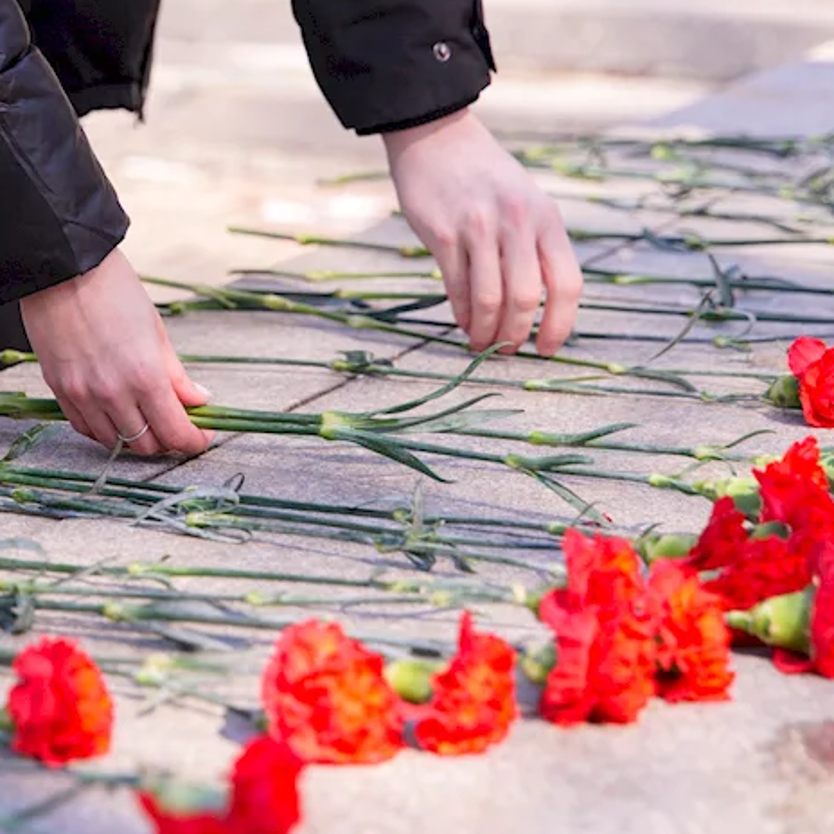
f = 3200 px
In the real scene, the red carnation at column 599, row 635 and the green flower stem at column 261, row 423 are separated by 0.9 ft, point to point.
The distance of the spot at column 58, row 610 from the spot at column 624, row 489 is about 1.0 ft.
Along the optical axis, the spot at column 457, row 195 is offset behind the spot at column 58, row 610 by 0.8 ft.
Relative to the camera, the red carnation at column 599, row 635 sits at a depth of 3.9 ft.
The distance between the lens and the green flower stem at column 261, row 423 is 4.8 ft.
